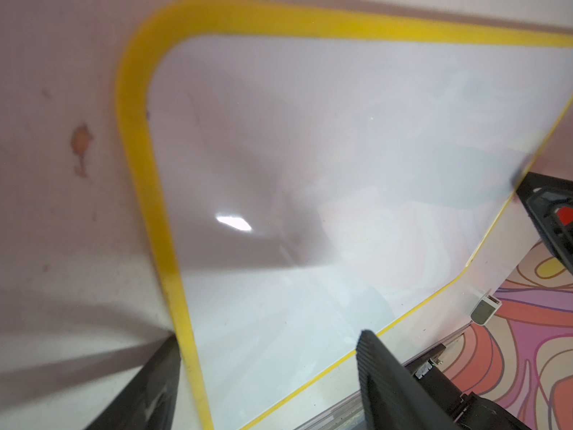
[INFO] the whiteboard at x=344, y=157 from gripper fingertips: 75 millimeters
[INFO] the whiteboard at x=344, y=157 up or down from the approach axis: up
